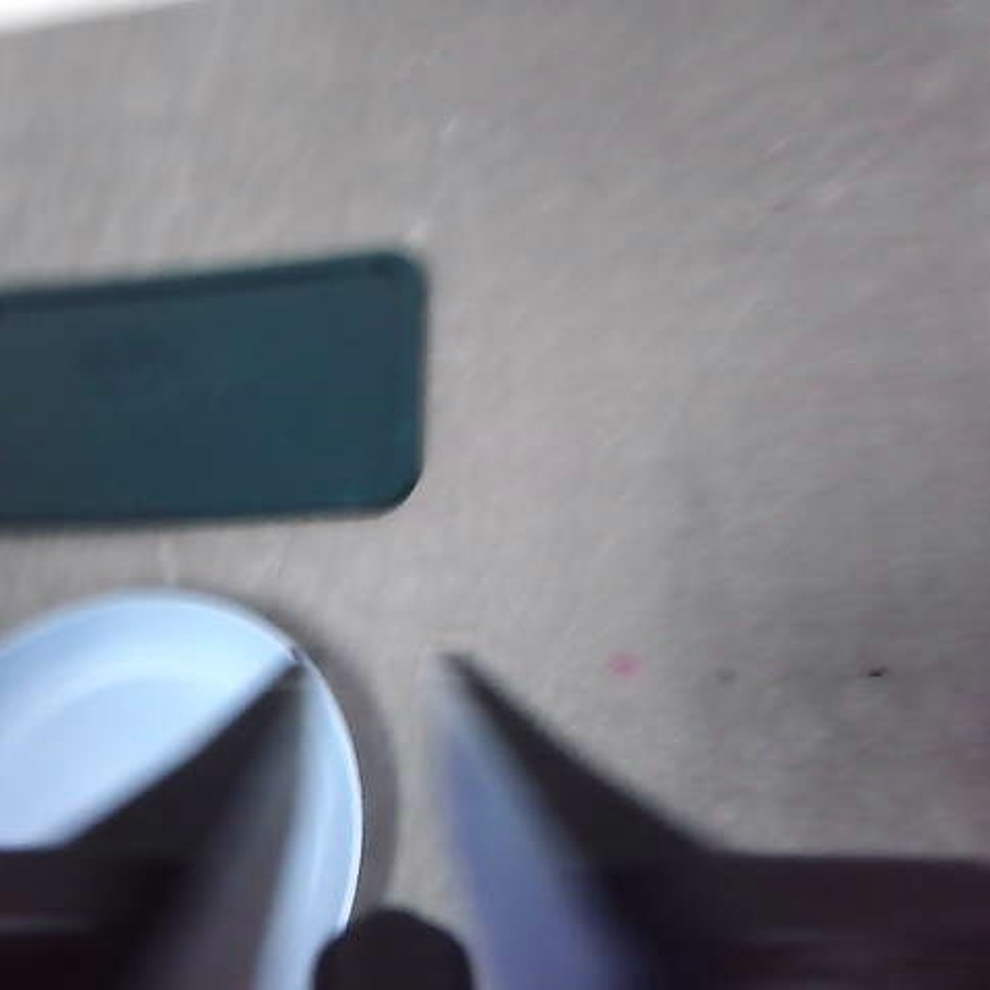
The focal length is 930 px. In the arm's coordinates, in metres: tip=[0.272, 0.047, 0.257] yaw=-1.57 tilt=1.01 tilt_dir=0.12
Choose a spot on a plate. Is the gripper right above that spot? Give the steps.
Plate: pixel (79, 710)
Spot straight below the gripper: below the picture
Gap right in the picture ≈ -0.174 m
Gap up in the picture ≈ 0.112 m
Picture right, in the arm's axes = (cos(yaw), sin(yaw)) = (cos(-1.57), sin(-1.57)) = (0.001, -1.000)
Picture up, in the arm's axes = (-sin(yaw), cos(yaw)) = (1.000, 0.001)
Move = gap right · picture right + gap up · picture up = -0.174 · (0.001, -1.000) + 0.112 · (1.000, 0.001) = (0.112, 0.174) m
Target = tip + move = (0.272, 0.047) + (0.112, 0.174) = (0.384, 0.221) m
Length of the move = √(0.112² + 0.174²) = 0.207 m
Lined up (within 0.02 m)? 0.207 ≥ 0.02, so no
